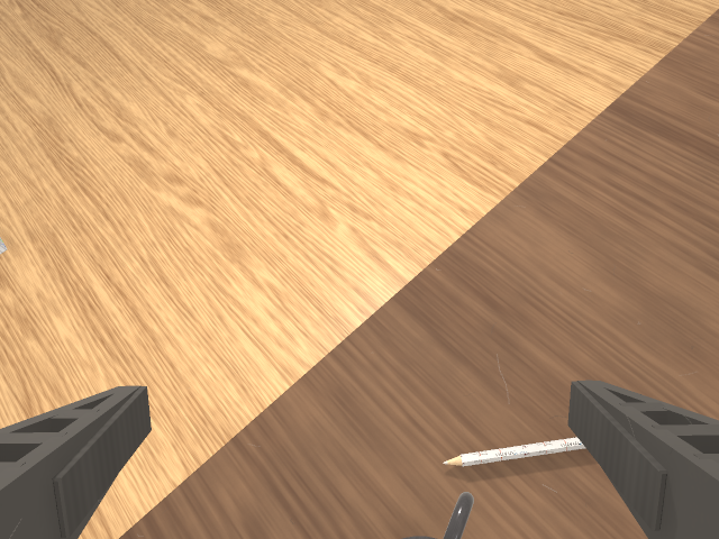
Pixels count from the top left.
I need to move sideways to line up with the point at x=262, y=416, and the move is 8.5 centimetres to the left.
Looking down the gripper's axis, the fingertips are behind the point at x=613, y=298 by 34.3 centimetres.
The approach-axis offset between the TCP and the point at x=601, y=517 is 22.6 centimetres.
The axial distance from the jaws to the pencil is 25.7 centimetres.
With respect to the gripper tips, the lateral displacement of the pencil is 12.6 centimetres to the right.
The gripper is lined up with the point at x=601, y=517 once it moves 18.1 centimetres to the right and 20.4 centimetres down.
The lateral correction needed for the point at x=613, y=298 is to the right.
